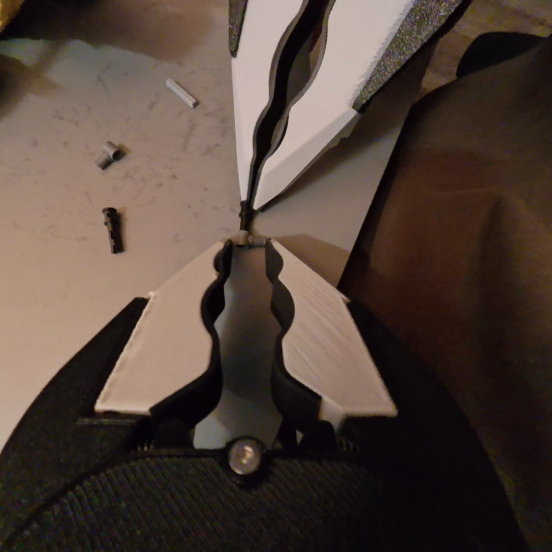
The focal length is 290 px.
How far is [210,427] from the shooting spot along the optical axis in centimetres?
13.2

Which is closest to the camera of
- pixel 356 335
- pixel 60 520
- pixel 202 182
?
pixel 60 520

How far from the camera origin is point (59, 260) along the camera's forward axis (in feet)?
0.455

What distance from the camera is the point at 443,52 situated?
1128 millimetres

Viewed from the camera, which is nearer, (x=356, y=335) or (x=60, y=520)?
(x=60, y=520)

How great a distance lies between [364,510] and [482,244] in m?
0.122

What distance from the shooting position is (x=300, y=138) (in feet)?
0.411

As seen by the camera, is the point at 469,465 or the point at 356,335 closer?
the point at 469,465

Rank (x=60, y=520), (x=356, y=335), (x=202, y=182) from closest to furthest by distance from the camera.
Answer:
(x=60, y=520)
(x=356, y=335)
(x=202, y=182)

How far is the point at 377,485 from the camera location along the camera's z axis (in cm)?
5.0

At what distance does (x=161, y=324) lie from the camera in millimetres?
83

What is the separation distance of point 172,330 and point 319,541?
0.058 meters

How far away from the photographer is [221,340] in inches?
5.59

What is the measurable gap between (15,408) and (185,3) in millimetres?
261

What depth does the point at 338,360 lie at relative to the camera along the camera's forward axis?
77mm

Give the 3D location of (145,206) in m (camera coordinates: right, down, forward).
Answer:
(-0.073, -0.039, 0.152)

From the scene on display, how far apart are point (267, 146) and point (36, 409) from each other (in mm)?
136

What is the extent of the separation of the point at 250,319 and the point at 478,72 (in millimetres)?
223

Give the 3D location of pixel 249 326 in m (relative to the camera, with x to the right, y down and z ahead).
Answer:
(-0.015, 0.026, 0.145)

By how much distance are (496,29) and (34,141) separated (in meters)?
1.798

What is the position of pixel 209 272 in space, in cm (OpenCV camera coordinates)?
(-2.6, -0.1, 10.7)

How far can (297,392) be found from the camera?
0.070 m
